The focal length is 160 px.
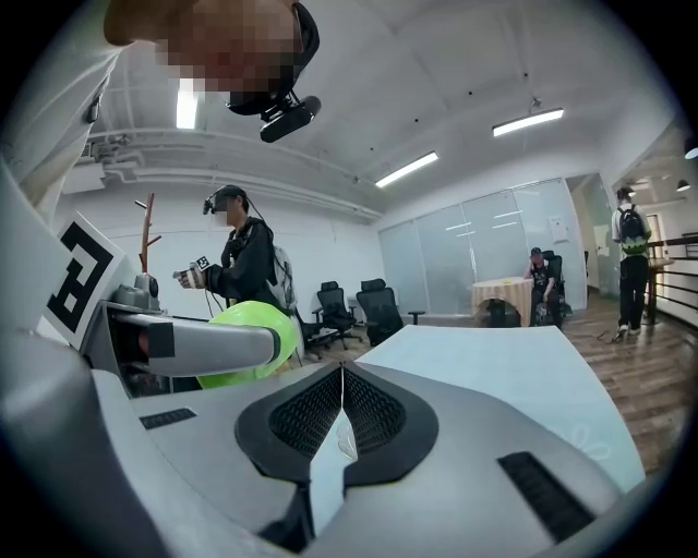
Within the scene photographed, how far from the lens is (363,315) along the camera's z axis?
3.48m

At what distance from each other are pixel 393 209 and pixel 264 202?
278.7cm

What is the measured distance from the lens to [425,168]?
294.8 cm

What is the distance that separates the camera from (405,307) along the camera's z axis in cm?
369.4

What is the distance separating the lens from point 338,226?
3451mm

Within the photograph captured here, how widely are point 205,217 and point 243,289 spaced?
2.16 metres

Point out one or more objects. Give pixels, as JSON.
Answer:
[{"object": "cabbage", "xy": [287, 330]}]

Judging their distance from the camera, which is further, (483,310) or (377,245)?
(377,245)

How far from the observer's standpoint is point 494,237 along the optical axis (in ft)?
7.58

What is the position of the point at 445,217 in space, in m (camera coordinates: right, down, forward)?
(1.962, -1.262, 2.886)

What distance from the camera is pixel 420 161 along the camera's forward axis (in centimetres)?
206.7

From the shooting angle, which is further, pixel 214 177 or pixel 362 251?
pixel 362 251

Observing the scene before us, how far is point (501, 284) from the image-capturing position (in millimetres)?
1696

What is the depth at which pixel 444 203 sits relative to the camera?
9.370 ft

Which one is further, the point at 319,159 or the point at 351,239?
the point at 351,239

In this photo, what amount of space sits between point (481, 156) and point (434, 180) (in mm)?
1060

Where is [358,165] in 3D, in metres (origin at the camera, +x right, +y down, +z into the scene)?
(0.245, -2.479, 3.112)

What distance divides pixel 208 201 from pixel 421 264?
3.54 m
